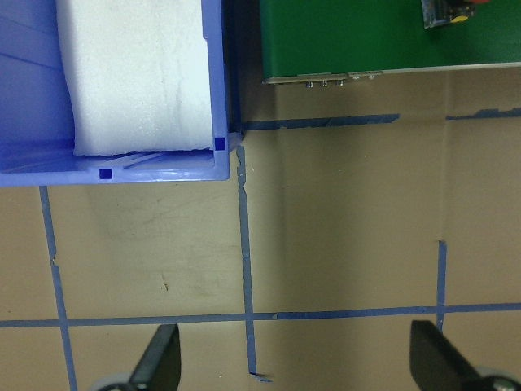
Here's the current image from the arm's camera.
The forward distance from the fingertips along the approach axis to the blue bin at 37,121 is 8 in.
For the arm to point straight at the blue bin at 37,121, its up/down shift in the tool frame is 4 in up.
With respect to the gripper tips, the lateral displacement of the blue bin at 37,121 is 9 in to the left.
